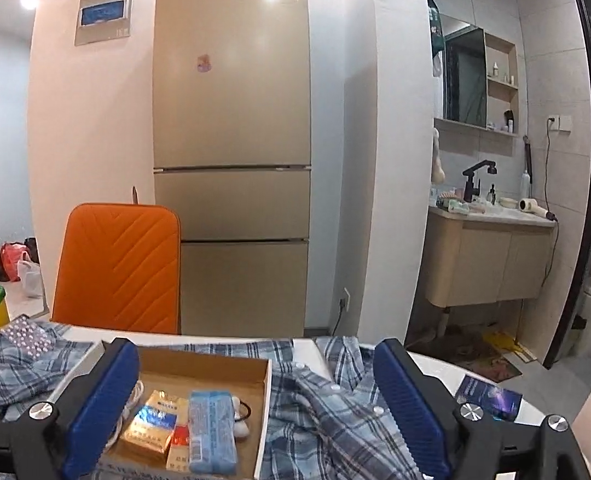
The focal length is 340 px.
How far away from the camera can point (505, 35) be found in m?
1.492

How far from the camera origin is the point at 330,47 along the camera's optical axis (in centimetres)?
145.5

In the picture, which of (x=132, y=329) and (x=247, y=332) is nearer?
(x=132, y=329)

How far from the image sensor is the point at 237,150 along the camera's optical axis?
1.037 metres

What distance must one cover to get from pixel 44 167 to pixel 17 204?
179.3cm

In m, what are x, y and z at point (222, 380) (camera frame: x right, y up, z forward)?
(-0.091, -0.183, 0.403)

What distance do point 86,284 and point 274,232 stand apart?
623 mm

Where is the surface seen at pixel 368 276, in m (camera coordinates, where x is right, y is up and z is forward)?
(0.288, -0.143, 1.294)

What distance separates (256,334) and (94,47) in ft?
5.231

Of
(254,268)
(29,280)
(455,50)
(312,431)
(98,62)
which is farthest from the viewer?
(29,280)

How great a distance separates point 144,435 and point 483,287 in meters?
1.507

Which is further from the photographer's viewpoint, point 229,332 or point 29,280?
point 29,280

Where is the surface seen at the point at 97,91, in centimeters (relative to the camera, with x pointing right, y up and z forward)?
(-96.3, 76.0, 134.2)

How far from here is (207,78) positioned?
962 mm

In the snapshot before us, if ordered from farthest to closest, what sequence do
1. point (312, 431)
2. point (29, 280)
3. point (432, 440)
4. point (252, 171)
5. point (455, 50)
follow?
point (29, 280) > point (455, 50) > point (252, 171) > point (312, 431) > point (432, 440)

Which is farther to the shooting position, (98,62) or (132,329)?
(98,62)

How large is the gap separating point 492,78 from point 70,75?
2262mm

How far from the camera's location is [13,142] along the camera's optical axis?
233.5 cm

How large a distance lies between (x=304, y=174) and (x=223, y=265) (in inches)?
16.28

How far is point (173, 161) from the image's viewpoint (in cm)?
101.8

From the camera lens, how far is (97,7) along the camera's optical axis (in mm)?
1204

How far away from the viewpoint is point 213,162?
3.402ft

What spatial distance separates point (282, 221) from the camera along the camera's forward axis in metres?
1.119
